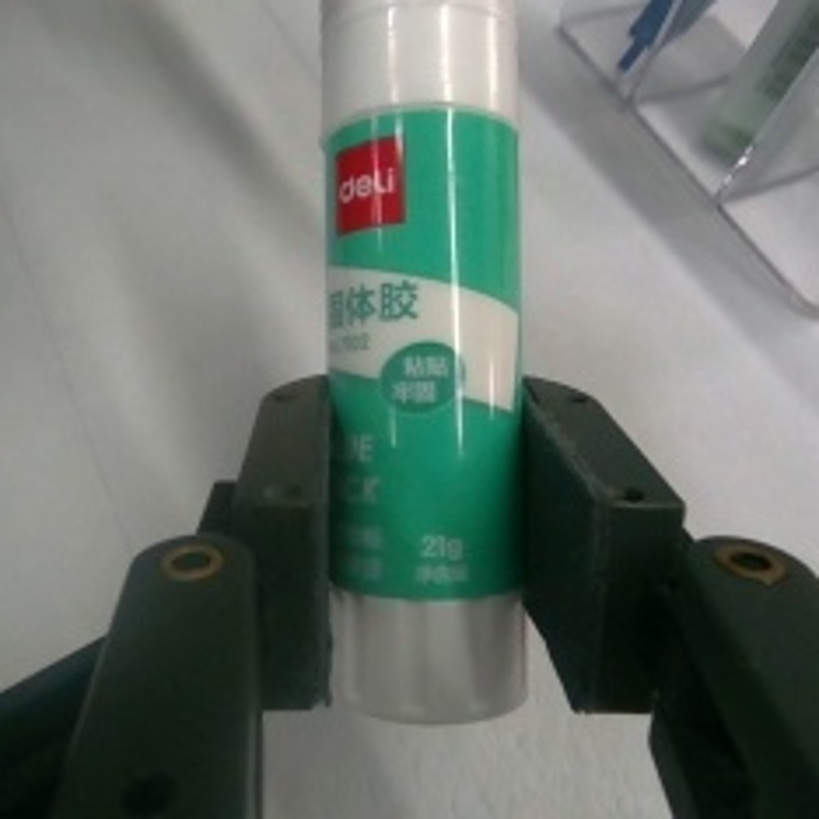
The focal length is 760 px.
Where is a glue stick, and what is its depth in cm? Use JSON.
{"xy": [414, 33], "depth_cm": 7.8}
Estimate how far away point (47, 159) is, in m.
0.19
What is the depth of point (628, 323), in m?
0.18
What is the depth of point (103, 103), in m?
0.20
